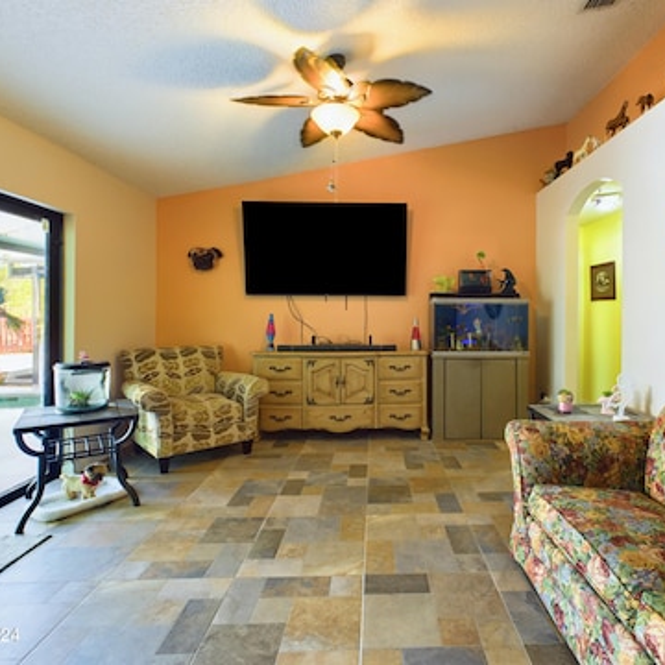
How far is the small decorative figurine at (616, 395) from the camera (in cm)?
244.9
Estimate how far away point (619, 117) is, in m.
2.927
